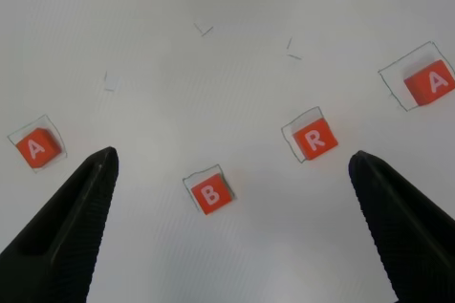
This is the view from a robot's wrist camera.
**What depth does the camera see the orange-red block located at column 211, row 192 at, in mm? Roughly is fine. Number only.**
294

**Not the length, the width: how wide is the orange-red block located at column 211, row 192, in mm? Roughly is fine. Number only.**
32

